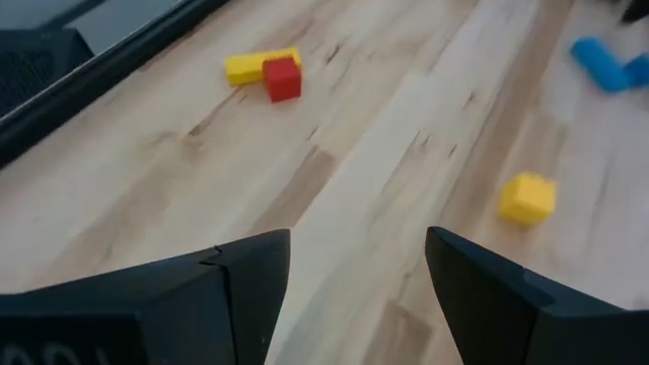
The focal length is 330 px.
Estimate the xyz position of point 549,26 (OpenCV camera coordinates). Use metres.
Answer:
(0.288, -0.207, 0.422)

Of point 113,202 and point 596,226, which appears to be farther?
point 596,226

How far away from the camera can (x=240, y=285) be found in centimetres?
6.9

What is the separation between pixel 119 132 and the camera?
29.2 cm

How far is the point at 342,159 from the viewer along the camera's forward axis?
0.991 feet

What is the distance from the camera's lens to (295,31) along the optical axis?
1.228 ft

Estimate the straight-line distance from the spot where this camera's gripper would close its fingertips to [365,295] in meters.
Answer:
0.154

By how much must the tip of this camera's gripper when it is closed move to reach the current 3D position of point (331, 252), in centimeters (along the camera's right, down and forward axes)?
(-0.7, 3.4, 15.2)

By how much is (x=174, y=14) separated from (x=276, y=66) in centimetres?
14.1

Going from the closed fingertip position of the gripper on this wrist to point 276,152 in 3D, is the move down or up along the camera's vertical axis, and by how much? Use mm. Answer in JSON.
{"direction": "up", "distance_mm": 49}

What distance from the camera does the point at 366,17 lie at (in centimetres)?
39.7

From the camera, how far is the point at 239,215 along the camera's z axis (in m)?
0.268

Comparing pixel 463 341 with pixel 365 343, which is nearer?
pixel 463 341

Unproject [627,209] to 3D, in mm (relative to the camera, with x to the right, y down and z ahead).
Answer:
(282, 22, 306)

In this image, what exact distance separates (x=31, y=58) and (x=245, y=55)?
0.624m

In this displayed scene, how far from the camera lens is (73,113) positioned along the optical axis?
29.6 centimetres

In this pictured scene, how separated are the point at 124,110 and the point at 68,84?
52mm

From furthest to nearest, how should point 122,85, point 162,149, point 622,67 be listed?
point 622,67
point 122,85
point 162,149

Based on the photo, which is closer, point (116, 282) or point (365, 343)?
point (116, 282)

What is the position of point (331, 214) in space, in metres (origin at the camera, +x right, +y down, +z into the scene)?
(0.003, 0.024, 0.276)

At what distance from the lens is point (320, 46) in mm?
367

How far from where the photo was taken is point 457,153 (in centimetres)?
31.7

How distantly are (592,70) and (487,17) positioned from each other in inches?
5.47

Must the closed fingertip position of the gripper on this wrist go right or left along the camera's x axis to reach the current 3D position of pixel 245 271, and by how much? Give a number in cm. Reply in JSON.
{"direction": "left", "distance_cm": 2.8}

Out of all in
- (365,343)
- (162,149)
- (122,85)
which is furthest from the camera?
(122,85)

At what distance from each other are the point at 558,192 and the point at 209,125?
1.095 ft

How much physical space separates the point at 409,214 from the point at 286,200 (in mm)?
106
